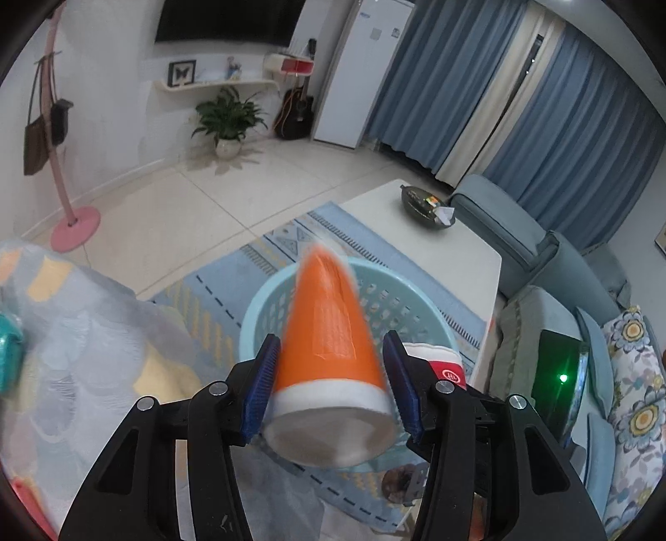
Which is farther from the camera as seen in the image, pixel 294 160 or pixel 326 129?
pixel 326 129

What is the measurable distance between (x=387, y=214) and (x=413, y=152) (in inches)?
71.13

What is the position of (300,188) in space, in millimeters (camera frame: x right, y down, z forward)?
(-221, -589, 1643)

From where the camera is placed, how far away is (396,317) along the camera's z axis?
0.375m

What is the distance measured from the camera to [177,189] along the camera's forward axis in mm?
1275

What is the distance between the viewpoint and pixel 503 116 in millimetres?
1612

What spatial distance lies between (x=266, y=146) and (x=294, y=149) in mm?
246

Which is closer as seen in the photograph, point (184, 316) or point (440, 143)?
point (184, 316)

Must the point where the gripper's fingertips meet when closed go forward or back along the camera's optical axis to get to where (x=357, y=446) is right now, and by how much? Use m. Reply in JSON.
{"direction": "back", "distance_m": 0.047}

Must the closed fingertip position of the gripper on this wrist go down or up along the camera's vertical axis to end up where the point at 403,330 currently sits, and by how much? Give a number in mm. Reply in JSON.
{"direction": "down", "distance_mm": 47}

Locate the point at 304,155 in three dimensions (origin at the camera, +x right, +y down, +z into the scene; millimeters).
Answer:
(-245, -1030, 2002)

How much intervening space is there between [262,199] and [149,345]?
4.716ft

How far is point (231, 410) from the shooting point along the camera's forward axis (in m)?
0.067

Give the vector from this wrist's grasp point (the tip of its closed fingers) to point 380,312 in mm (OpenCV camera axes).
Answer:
(71, 21, 256)

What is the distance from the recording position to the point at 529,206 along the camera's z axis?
188.2 cm

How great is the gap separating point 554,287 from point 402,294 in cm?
137.9

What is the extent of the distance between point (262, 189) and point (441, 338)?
1.474 m

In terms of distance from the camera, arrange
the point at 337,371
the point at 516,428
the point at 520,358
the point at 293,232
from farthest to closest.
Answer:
the point at 520,358 > the point at 293,232 > the point at 337,371 > the point at 516,428

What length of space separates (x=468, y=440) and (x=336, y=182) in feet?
6.350

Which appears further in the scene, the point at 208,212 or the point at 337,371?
the point at 208,212

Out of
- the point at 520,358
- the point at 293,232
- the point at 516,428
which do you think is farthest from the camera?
the point at 520,358

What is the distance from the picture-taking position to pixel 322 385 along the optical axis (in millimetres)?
81

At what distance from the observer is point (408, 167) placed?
255.1 centimetres

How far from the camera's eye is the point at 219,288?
1.763ft

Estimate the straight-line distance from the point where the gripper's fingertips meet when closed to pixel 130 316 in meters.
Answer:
0.138

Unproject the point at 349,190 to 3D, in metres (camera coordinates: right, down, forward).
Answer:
(0.115, -0.632, 1.816)

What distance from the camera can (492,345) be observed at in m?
1.196
